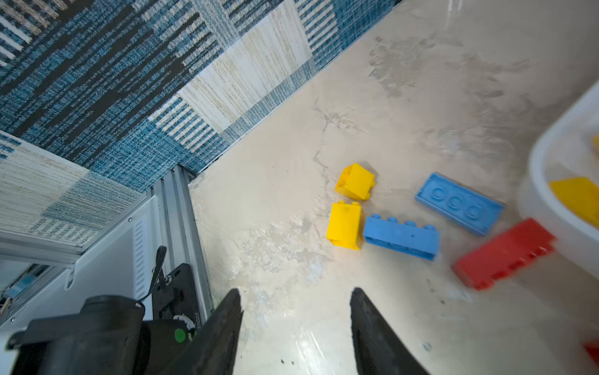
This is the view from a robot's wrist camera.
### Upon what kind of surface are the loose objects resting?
The loose objects are resting on a smooth, light beige surface with a mottled appearance.

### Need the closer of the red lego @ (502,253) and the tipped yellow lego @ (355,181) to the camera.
It looks like the red lego is nearer.

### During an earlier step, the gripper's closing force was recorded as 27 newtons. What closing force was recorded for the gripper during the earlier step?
27 newtons

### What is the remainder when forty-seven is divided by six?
The remainder is five.

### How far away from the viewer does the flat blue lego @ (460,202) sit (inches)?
8.1 inches.

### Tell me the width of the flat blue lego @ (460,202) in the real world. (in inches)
Roughly 1.3 inches.

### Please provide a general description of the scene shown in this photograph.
Several yellow, blue and red toy bricks lie on a pale, mottled surface near a white container that holds at least one yellow piece. A woven textile with blue and white patterns appears at the upper left, beside a metallic frame. Dark gripper fingers extend into view from the bottom edge.

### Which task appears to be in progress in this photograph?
Sorting or collecting toy bricks

